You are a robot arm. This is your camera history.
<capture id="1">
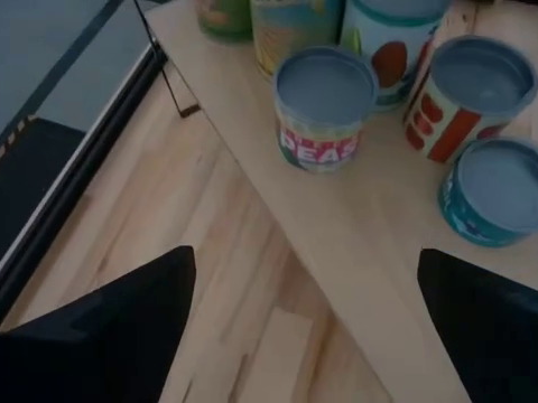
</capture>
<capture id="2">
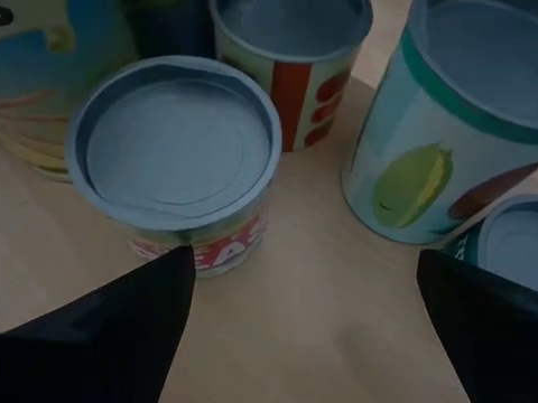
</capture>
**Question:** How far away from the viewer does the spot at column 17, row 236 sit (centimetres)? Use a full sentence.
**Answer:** The spot at column 17, row 236 sits 15.1 centimeters from the camera.

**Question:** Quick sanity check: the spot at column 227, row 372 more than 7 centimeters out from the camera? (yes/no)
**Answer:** yes

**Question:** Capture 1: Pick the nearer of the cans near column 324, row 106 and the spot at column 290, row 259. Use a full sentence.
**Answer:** Comparing the cans near column 324, row 106 and the spot at column 290, row 259, the smaller distance from the camera belongs to the cans near column 324, row 106.

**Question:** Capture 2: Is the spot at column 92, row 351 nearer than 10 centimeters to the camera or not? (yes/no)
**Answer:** yes

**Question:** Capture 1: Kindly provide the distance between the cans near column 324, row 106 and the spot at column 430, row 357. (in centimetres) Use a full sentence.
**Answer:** The actual distance between the cans near column 324, row 106 and the spot at column 430, row 357 is close to 15.4 centimeters.

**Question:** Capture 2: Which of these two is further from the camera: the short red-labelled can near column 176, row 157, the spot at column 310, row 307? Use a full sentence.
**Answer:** Comparing the short red-labelled can near column 176, row 157 with the spot at column 310, row 307, the object at greater depth is the spot at column 310, row 307.

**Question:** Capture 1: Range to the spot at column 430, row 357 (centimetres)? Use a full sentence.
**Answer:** Relative to the camera, the spot at column 430, row 357 sits at a depth of 19.7 centimeters.

